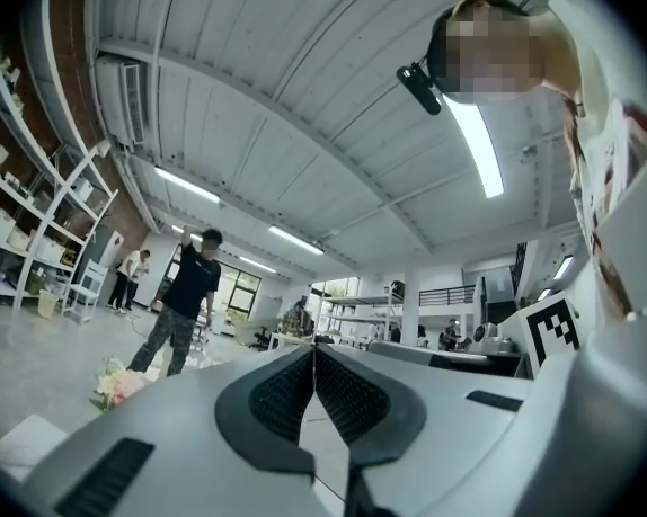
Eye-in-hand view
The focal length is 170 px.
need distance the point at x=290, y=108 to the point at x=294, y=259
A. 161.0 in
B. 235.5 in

A

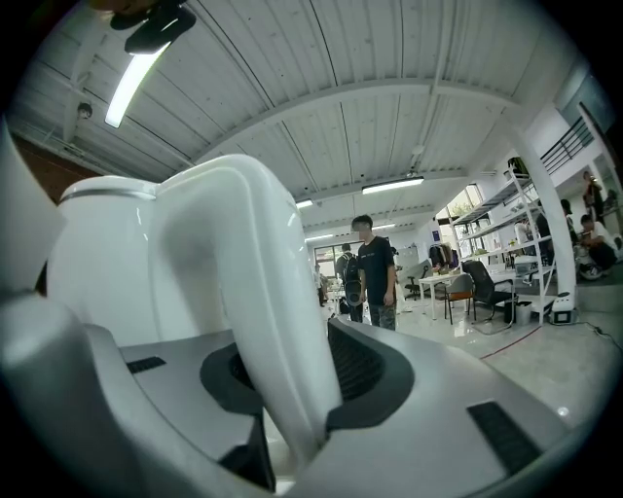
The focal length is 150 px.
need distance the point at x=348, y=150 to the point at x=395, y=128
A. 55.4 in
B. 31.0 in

B

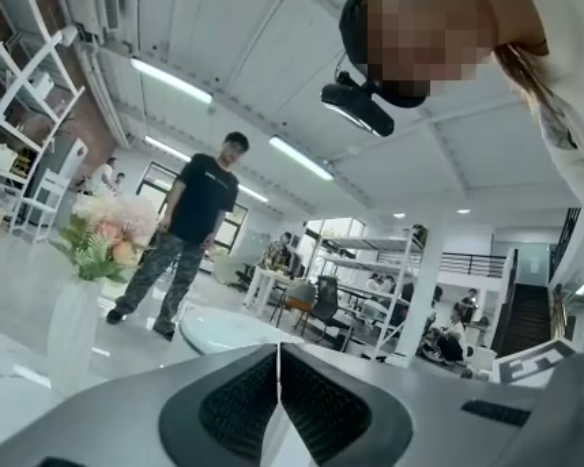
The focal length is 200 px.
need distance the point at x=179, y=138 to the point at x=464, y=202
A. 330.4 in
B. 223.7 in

B

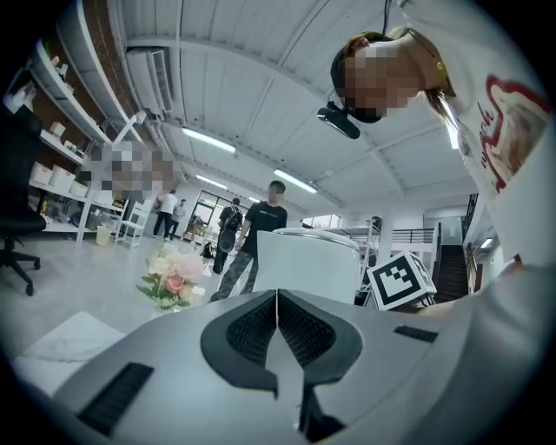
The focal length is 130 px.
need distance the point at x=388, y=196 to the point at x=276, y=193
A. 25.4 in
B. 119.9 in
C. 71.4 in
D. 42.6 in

B

